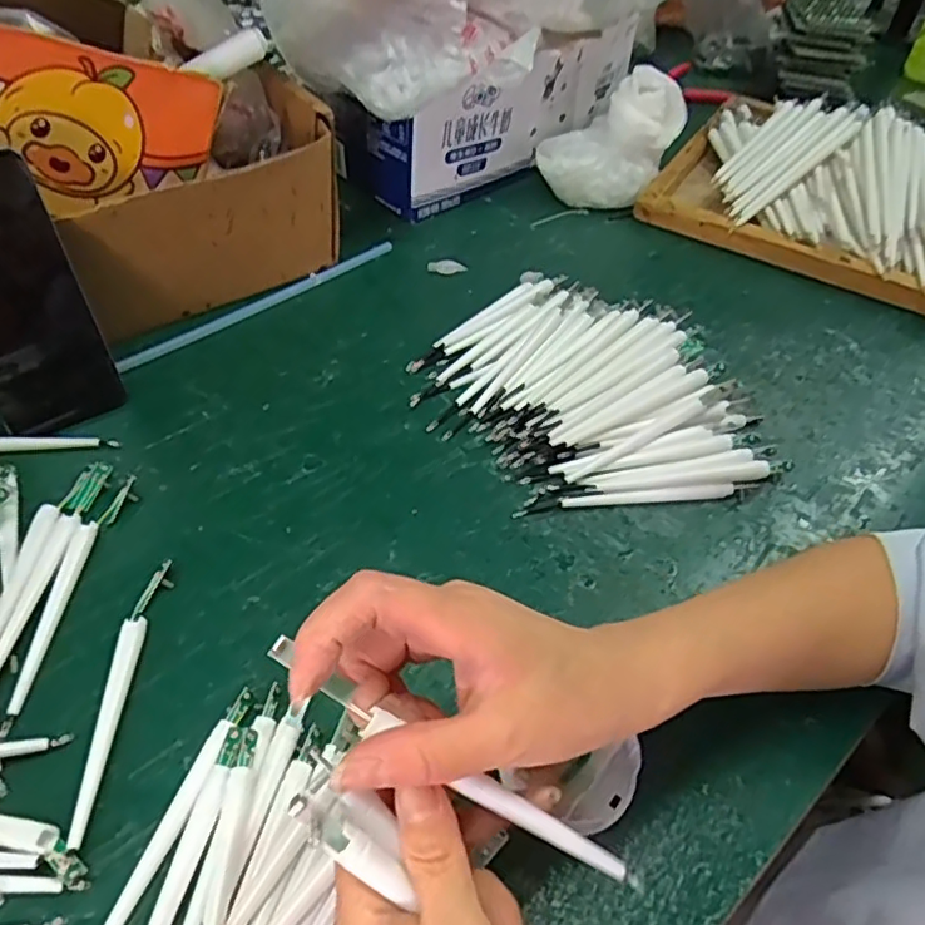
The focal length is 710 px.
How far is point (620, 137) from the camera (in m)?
0.65
